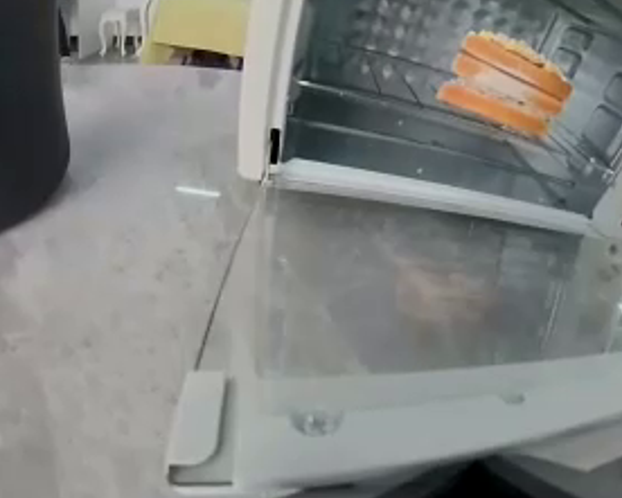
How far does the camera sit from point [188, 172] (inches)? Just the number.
12.0

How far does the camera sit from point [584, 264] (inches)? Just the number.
9.9

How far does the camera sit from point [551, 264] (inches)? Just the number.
9.7

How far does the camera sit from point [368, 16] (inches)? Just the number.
15.2

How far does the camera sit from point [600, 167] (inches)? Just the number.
10.4

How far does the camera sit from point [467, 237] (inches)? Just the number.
10.6

